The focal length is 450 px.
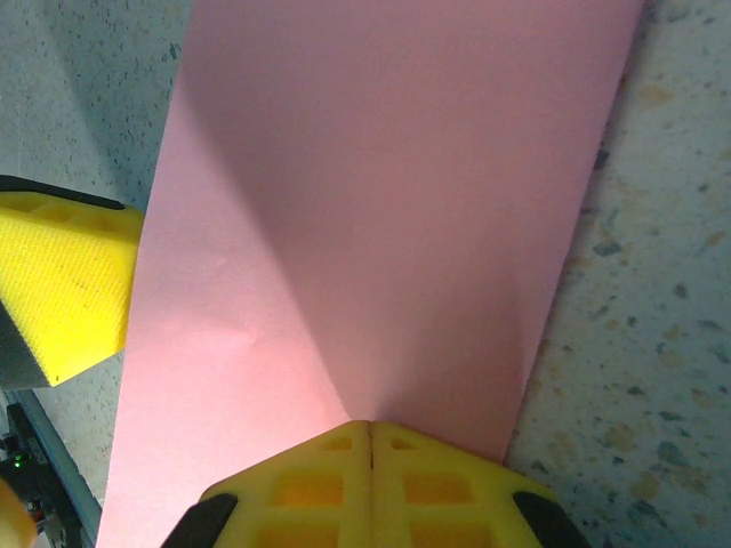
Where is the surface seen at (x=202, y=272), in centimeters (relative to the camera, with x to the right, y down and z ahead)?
(-4.4, -0.2, 11.8)

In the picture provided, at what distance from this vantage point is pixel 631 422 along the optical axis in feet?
0.198

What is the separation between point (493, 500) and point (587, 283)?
3.3 cm

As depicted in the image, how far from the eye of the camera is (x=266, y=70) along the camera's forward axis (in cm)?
10.0

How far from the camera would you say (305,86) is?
0.305 ft

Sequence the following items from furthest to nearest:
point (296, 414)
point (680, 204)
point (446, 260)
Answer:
point (296, 414) → point (446, 260) → point (680, 204)

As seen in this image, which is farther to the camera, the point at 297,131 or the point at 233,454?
the point at 233,454

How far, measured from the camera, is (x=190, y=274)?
0.119 meters

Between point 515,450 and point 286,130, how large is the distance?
7.8 centimetres

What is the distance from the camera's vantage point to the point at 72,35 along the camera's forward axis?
0.185 meters

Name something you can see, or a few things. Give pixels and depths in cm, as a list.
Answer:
- sheet [388, 206]: 8.3 cm

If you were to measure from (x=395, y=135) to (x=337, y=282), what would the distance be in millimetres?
32

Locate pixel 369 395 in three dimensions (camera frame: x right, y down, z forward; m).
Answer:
(0.000, 0.025, 0.094)

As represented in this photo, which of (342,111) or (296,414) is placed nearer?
(342,111)

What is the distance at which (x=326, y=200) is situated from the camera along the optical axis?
93mm

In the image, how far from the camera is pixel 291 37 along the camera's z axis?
0.307ft

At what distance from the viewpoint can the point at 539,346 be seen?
0.068 m

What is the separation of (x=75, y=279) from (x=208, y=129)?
0.054 m
